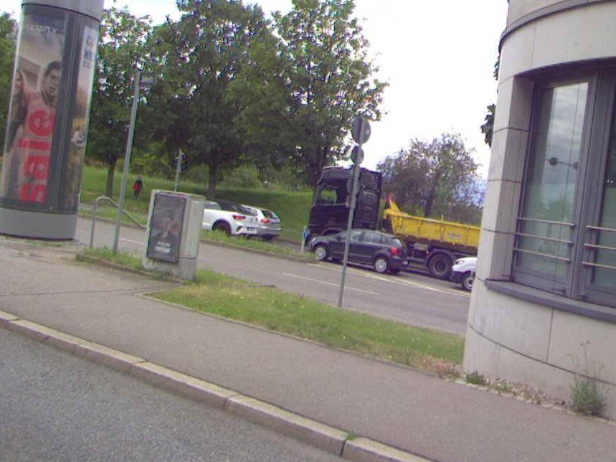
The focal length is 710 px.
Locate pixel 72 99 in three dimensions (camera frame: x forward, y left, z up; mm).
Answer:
(14703, 4510, 2488)

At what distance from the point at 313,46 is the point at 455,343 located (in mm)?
20695

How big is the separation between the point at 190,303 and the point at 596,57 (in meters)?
5.36

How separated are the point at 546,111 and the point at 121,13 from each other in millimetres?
36213

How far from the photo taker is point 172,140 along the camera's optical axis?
44.1 metres

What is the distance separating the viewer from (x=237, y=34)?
41743 millimetres

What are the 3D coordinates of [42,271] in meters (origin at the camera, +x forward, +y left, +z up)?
(10.05, 3.43, -0.50)

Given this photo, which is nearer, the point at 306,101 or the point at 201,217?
the point at 201,217

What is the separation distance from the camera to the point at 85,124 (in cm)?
1513

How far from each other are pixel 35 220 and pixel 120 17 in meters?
29.5

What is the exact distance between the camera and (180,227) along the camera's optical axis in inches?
402

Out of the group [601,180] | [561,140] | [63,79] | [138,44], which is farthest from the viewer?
[138,44]

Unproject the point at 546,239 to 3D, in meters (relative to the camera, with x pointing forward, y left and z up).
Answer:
(6.28, -2.19, -0.08)

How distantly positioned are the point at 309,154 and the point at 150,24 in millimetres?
12118

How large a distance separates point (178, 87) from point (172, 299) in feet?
108

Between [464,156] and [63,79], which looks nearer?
[63,79]

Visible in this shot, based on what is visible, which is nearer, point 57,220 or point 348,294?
point 57,220

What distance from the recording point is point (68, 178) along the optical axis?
1489 centimetres

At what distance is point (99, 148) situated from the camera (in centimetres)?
4049

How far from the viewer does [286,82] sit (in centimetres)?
3433

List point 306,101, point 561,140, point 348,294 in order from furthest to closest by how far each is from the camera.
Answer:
point 306,101, point 348,294, point 561,140

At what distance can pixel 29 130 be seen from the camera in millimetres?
14529

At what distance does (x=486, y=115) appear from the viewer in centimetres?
1247
